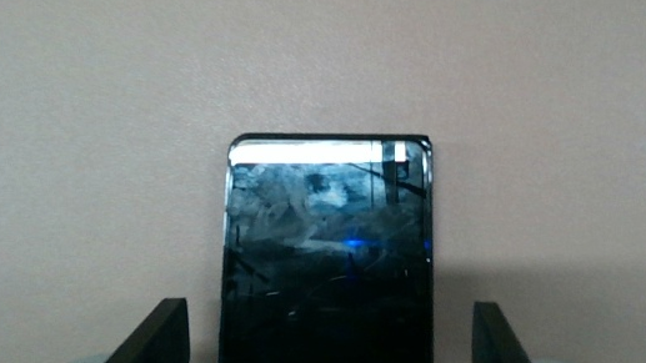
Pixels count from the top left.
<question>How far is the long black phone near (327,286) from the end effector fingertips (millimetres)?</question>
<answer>~12 millimetres</answer>
